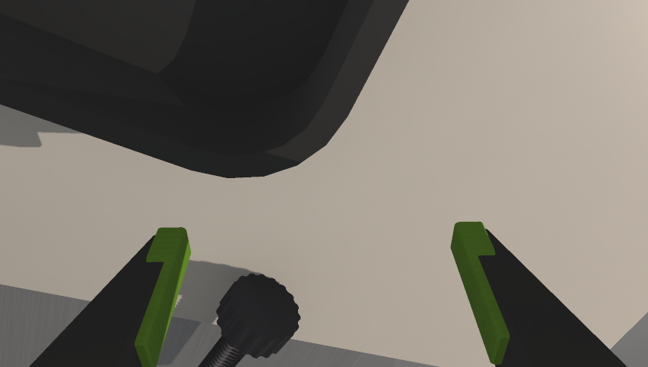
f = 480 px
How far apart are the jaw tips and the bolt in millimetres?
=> 61mm
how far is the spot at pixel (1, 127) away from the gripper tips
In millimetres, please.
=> 107mm
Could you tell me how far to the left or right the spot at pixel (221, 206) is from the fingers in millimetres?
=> left: 34mm
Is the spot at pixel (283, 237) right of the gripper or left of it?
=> left
